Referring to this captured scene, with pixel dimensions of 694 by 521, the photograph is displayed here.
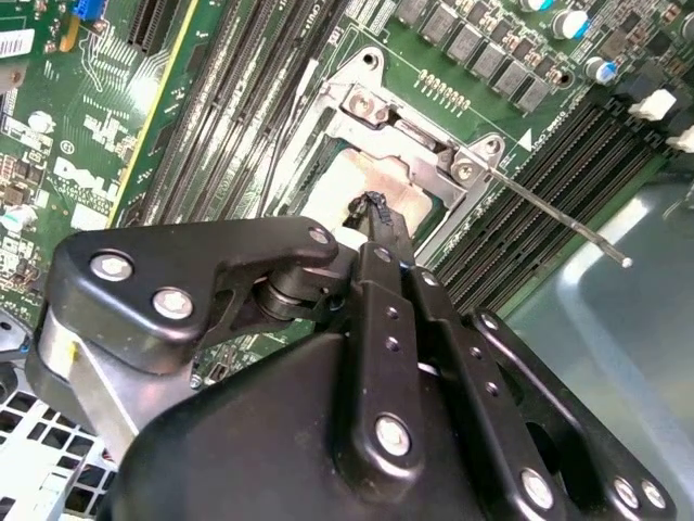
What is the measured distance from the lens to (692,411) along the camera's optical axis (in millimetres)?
126

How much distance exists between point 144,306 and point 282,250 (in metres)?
0.040

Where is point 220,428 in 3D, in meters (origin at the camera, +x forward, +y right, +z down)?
(0.060, -0.018, 0.024)

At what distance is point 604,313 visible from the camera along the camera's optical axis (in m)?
0.168

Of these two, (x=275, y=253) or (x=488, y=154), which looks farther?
(x=488, y=154)

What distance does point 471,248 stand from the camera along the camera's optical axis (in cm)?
18.7

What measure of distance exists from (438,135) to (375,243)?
53 millimetres

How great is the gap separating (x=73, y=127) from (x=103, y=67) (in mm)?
28

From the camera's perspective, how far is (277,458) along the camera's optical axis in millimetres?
60

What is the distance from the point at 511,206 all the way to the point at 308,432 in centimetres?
13.8

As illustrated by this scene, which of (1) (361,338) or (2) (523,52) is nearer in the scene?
(1) (361,338)

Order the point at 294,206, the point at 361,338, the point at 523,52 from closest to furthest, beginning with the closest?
the point at 361,338, the point at 523,52, the point at 294,206

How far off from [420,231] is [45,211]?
160 mm

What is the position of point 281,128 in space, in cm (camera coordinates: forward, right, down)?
(16.1, -2.4, -4.8)

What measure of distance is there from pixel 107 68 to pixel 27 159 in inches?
2.11

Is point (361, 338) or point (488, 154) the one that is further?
point (488, 154)

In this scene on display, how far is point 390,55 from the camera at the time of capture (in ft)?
0.489

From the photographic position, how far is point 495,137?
16.2 centimetres

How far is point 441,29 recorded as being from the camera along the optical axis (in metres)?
0.138

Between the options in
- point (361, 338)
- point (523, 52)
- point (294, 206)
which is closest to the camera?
point (361, 338)

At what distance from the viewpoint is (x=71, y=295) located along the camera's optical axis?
0.220ft

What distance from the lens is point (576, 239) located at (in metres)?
0.185

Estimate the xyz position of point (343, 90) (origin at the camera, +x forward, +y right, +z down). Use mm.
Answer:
(154, -1, -60)
